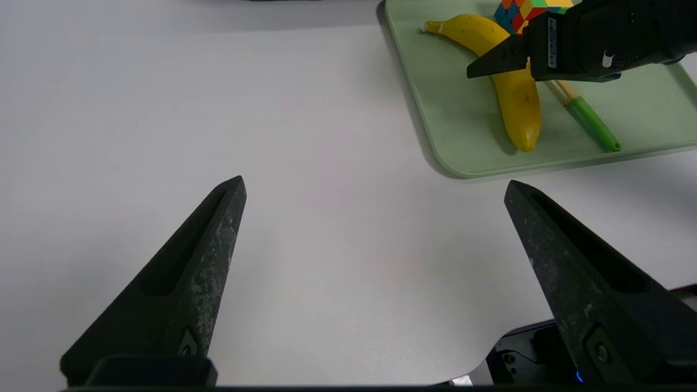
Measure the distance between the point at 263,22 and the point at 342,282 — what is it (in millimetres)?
309

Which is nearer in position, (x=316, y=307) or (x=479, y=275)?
(x=316, y=307)

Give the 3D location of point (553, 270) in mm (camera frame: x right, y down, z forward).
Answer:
(57, 20, 97)

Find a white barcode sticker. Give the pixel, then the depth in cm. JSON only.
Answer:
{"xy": [551, 42], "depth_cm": 28.8}

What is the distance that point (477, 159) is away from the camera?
1.195 ft

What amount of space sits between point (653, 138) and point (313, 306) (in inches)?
17.25

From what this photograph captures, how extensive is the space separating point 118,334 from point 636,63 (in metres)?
0.350

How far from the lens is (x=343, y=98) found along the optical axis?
37.6 cm

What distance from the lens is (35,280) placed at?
0.268 metres

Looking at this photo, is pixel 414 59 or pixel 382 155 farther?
pixel 414 59

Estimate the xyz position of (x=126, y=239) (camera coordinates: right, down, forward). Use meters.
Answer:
(-0.184, 0.034, 0.289)

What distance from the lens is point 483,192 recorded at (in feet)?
1.153

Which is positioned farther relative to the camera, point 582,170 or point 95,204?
point 582,170

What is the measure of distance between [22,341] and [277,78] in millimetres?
308

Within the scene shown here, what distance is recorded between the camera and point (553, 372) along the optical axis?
292 mm

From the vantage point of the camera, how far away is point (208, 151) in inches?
13.01

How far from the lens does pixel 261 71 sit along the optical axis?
1.234 feet

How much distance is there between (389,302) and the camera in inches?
11.65
